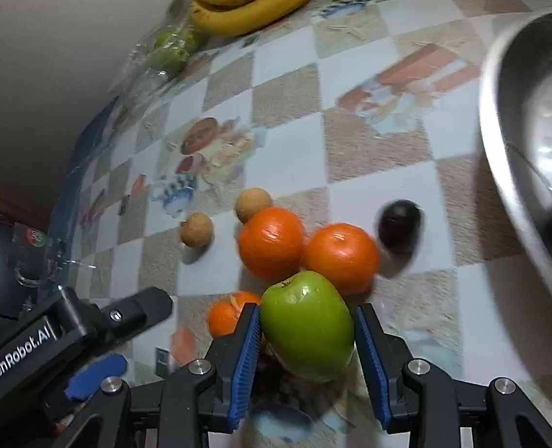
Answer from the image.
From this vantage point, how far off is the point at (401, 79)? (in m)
~0.175 meters
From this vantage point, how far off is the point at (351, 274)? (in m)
~0.130 meters
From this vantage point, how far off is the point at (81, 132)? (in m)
~0.663 meters
